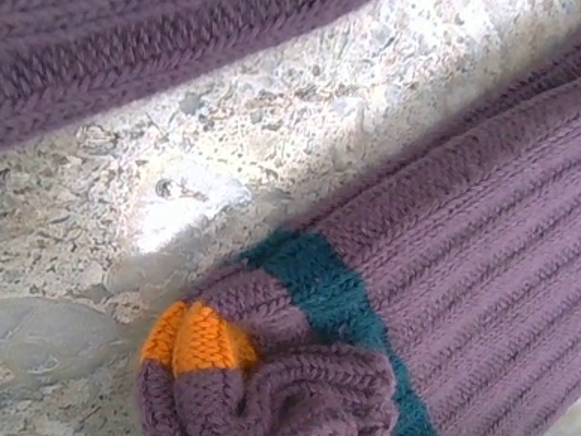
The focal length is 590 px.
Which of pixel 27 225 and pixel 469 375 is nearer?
pixel 27 225

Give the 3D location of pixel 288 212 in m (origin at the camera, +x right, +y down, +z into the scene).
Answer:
(0.000, -0.001, 0.090)

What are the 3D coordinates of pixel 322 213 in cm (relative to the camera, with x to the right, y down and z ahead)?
(0.5, -0.1, 9.4)

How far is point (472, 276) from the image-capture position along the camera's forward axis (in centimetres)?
10.5

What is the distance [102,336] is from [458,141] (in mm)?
64

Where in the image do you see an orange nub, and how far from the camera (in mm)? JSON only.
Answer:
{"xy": [196, 337], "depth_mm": 81}

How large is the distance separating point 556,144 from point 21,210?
0.277ft

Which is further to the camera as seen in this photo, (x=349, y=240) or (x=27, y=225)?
(x=349, y=240)

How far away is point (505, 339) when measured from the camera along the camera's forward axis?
0.380 ft

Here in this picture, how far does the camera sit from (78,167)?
0.235ft

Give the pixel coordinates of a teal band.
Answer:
(336, 312)

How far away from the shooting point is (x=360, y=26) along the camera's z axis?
85 mm

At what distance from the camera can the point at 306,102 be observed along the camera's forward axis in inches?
3.34

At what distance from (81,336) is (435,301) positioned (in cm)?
5.8

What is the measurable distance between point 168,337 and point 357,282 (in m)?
0.03

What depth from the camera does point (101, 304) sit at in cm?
8.0

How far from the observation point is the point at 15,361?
7.6 cm

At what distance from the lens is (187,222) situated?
0.08 meters

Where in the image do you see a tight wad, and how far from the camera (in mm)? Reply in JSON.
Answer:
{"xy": [261, 433], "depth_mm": 78}

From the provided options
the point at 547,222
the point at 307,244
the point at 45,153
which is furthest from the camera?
the point at 547,222
